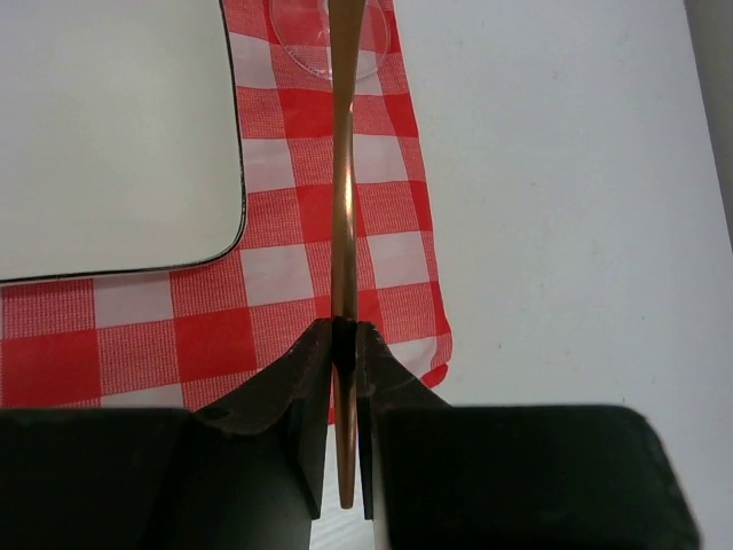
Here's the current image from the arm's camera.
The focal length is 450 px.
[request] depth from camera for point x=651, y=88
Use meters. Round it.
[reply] 0.39
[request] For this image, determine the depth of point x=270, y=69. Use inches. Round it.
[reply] 9
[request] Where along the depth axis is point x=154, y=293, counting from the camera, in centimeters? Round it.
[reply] 20
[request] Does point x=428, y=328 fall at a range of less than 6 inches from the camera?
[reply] No.
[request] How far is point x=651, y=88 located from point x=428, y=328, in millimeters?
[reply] 323
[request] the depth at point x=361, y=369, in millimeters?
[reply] 100
